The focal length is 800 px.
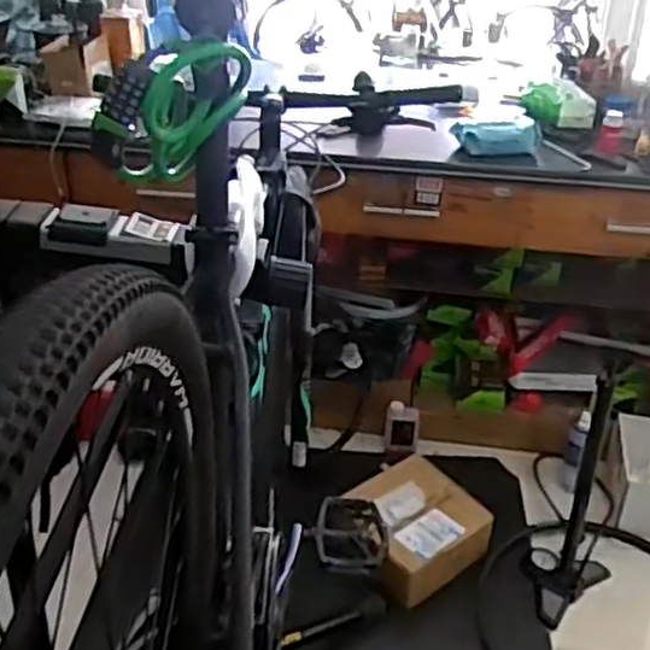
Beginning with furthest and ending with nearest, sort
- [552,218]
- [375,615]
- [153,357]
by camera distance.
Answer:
[552,218] > [375,615] > [153,357]

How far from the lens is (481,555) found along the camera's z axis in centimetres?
200.3

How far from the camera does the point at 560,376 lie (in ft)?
7.888

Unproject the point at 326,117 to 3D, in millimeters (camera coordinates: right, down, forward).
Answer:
(2, -384, 1456)

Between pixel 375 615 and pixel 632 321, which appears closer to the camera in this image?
pixel 375 615

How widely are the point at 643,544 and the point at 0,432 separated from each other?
2108mm

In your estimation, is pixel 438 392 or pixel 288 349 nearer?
pixel 288 349

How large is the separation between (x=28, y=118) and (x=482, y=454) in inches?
65.74

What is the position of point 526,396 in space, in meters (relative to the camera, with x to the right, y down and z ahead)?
(0.597, 0.206, 2.421)

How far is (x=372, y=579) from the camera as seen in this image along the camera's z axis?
6.060 feet

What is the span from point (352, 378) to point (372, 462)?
0.802ft

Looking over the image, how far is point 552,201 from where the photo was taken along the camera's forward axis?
2061 millimetres

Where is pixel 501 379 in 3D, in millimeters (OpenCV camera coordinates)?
(524, 157, 2426)

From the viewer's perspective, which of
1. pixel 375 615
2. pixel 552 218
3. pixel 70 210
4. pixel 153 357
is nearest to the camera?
pixel 153 357

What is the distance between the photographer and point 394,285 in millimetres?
2501

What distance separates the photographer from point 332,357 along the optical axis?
7.897 ft

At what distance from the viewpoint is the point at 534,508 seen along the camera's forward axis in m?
2.253

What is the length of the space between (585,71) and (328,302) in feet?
3.343

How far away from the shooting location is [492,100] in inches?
95.64

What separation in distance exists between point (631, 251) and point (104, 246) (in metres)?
1.533

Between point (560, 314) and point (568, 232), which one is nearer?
point (568, 232)

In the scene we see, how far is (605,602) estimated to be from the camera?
1.973 metres

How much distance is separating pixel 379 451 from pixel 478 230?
2.322ft
